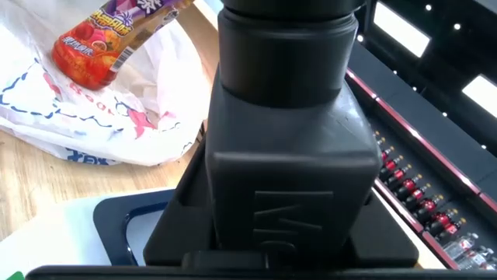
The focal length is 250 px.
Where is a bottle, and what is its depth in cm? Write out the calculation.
Position in the image: (458, 247)
Opposite edges: (447, 254), (476, 234)
Size in the image = sqrt((476 - 447)^2 + (254 - 234)^2) = 35 px
Actual size ≈ 26.8 cm
Distance = focal length * actual size / size in the image = 250 * 26.8 / 35 = 191.4 cm
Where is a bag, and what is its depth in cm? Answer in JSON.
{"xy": [73, 133], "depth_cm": 17.2}
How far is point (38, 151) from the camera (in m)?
0.176
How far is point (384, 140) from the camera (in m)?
2.409
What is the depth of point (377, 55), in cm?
287.4
